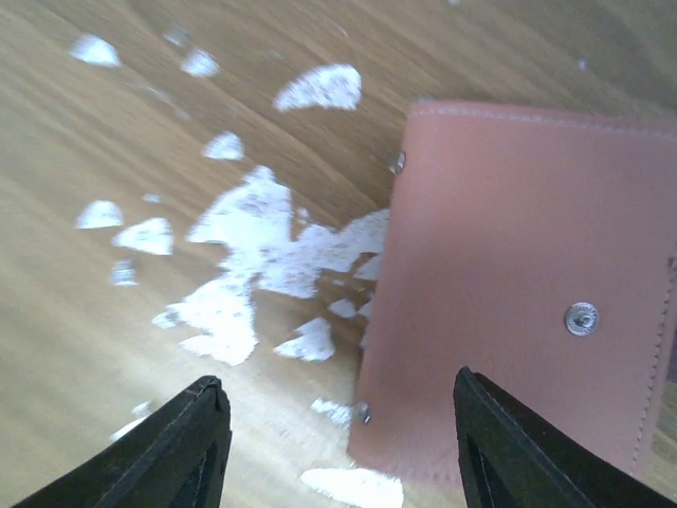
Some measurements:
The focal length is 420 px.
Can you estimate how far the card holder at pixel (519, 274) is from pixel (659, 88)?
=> Around 7.8cm.
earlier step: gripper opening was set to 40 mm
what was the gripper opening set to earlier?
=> 40 mm
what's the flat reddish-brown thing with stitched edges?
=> looks like a wallet or small case
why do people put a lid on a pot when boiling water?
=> it traps the heat so the water boils faster.
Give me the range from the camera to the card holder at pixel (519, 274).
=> 10.9cm or so.
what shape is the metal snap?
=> round
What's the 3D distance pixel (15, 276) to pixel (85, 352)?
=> approx 3.4cm
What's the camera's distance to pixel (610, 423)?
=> The depth is 11.1cm.
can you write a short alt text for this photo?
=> a gripper hovers over a worn wooden surface with a stitched, leather-like item lying on it.
